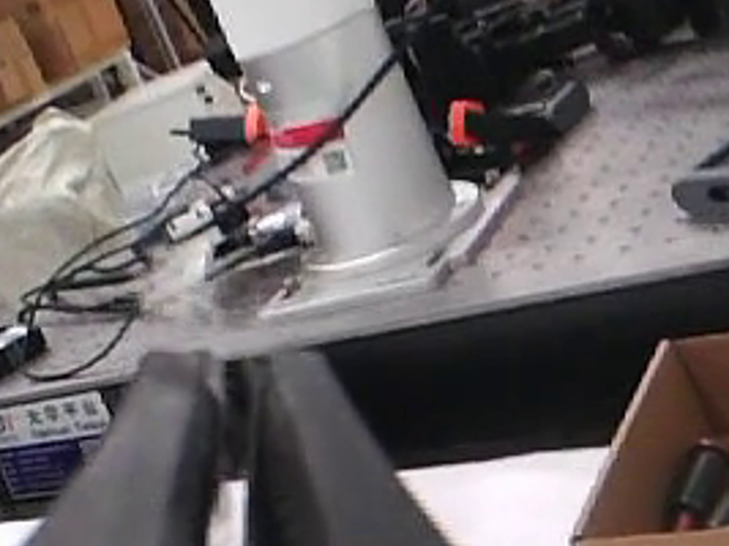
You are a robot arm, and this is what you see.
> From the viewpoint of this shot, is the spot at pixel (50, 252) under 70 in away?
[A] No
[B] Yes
[A] No
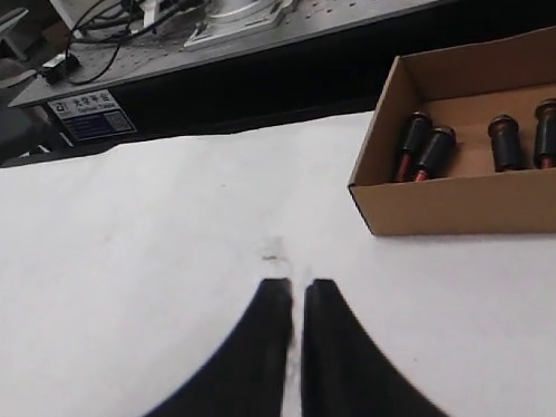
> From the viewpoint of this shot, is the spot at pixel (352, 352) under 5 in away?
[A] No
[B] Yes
[B] Yes
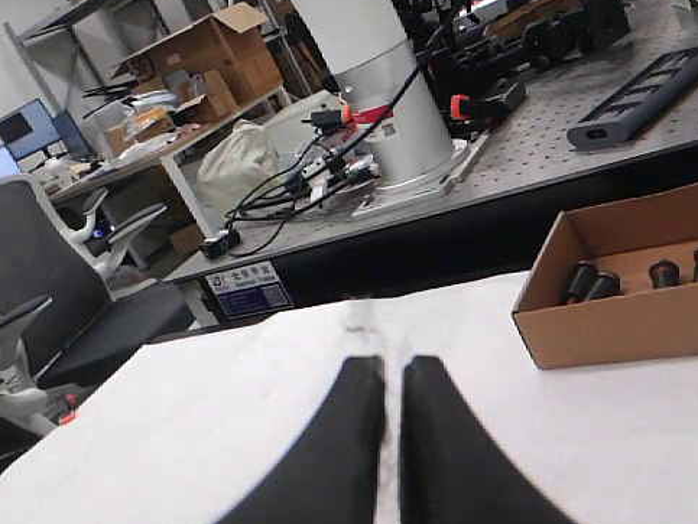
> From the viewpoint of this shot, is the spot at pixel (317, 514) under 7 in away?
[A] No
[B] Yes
[B] Yes
